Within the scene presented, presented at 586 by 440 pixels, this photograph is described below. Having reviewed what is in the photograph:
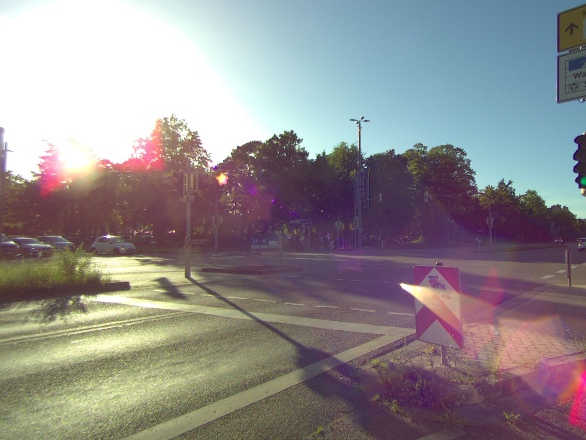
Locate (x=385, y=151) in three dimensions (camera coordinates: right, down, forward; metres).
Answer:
(17.35, -12.34, 66.59)

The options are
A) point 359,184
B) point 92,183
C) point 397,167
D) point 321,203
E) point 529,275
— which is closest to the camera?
point 529,275

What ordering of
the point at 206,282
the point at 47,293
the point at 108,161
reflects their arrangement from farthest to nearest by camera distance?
the point at 108,161 → the point at 206,282 → the point at 47,293

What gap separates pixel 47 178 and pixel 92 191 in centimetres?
1235

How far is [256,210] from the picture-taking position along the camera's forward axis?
53323 mm

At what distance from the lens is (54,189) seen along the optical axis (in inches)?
3100

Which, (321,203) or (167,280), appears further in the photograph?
(321,203)

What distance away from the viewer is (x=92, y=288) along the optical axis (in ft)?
28.6

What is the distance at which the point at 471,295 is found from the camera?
813 centimetres

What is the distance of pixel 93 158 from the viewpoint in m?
74.4

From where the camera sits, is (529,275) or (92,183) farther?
(92,183)

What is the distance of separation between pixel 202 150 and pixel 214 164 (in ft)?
41.1

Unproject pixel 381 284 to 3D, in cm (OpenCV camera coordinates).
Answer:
(239, 167, 962)

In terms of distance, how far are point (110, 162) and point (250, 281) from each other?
245ft

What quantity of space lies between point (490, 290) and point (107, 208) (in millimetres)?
74784

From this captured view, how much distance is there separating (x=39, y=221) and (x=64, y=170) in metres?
14.9

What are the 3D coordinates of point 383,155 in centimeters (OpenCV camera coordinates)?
(1624, -1107, 6384)

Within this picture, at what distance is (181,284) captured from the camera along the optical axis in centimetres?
959

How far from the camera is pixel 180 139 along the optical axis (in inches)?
1895

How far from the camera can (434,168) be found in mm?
72500

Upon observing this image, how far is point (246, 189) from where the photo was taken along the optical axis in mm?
51590

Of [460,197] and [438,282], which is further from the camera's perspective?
[460,197]

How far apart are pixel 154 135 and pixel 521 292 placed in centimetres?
4879
